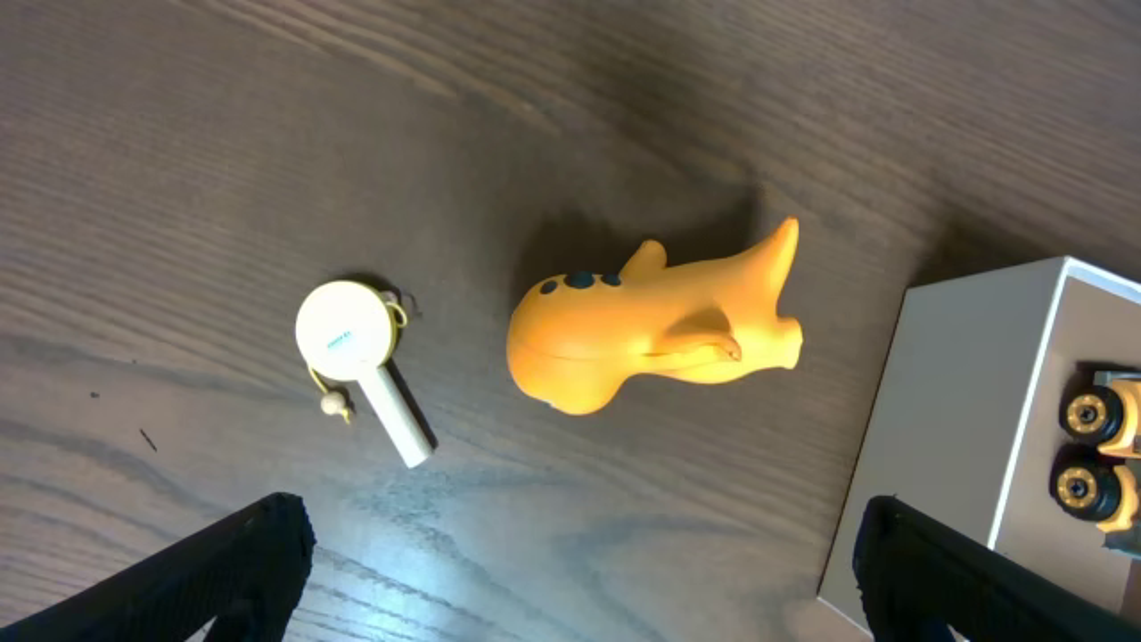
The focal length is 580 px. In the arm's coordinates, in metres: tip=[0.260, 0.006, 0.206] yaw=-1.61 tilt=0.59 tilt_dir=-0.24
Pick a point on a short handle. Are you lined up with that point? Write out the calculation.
Short handle: pixel (378, 384)
Spot straight below the gripper: (518, 431)
Gap right in the picture ~ -0.071 m
Gap up in the picture ~ 0.024 m
Picture right, in the arm's axes = (cos(yaw), sin(yaw)) = (cos(-1.61), sin(-1.61)) = (-0.039, -0.999)
Picture up, in the arm's axes = (-sin(yaw), cos(yaw)) = (0.999, -0.039)
Move = gap right * picture right + gap up * picture up = -0.071 * (-0.039, -0.999) + 0.024 * (0.999, -0.039) = (0.027, 0.070) m
Goal = tip + move = (0.260, 0.006) + (0.027, 0.070) = (0.287, 0.076) m
Distance to move = sqrt(0.027**2 + 0.070**2) = 0.075 m
Lined up (within 0.02 m)? 0.075 >= 0.02, so no
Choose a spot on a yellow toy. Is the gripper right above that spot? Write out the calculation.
Yellow toy: pixel (680, 321)
Spot straight below the gripper: (518, 431)
Gap right in the picture ~ 0.068 m
Gap up in the picture ~ 0.054 m
Picture right, in the arm's axes = (cos(yaw), sin(yaw)) = (cos(-1.61), sin(-1.61)) = (-0.039, -0.999)
Picture up, in the arm's axes = (-sin(yaw), cos(yaw)) = (0.999, -0.039)
Move = gap right * picture right + gap up * picture up = 0.068 * (-0.039, -0.999) + 0.054 * (0.999, -0.039) = (0.051, -0.070) m
Goal = tip + move = (0.260, 0.006) + (0.051, -0.070) = (0.311, -0.064) m
Distance to move = sqrt(0.051**2 + (-0.070)**2) = 0.087 m
Lined up (within 0.02 m)? 0.087 >= 0.02, so no
